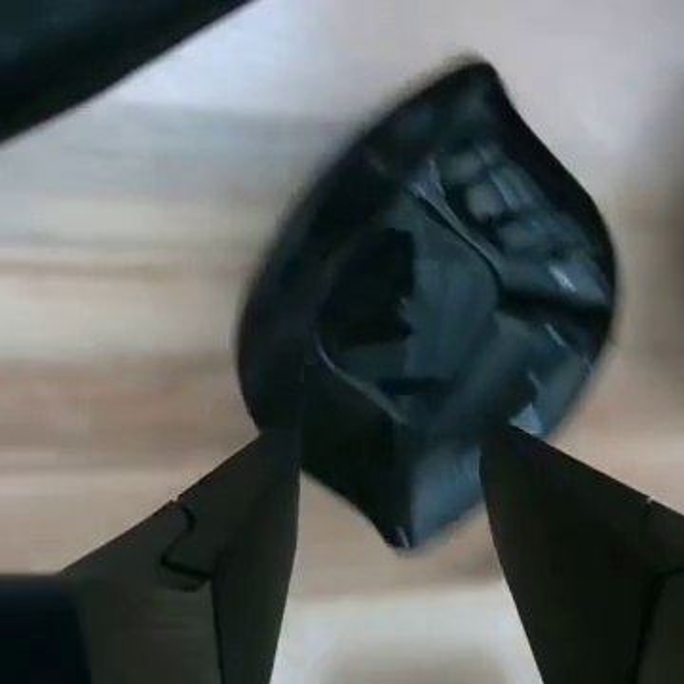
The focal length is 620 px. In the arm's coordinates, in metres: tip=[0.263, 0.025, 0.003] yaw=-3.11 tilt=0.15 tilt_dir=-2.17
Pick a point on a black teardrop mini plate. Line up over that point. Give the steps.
Black teardrop mini plate: pixel (430, 312)
Going straight down, the gripper lands at: (372, 402)
Offset right in the picture: about 0.013 m
Offset up in the picture: about 0.020 m
Picture right, in the arm's axes = (cos(yaw), sin(yaw)) = (cos(-3.11), sin(-3.11)) = (-1.000, -0.032)
Picture up, in the arm's axes = (-sin(yaw), cos(yaw)) = (0.032, -1.000)
Move = offset right * picture right + offset up * picture up = 0.013 * (-1.000, -0.032) + 0.020 * (0.032, -1.000) = (-0.012, -0.020) m
Goal = tip + move = (0.263, 0.025) + (-0.012, -0.020) = (0.251, 0.005) m
Distance to move = sqrt((-0.012)^2 + (-0.020)^2) = 0.023 m
Already lined up (within 0.02 m)? 0.023 >= 0.02, so no
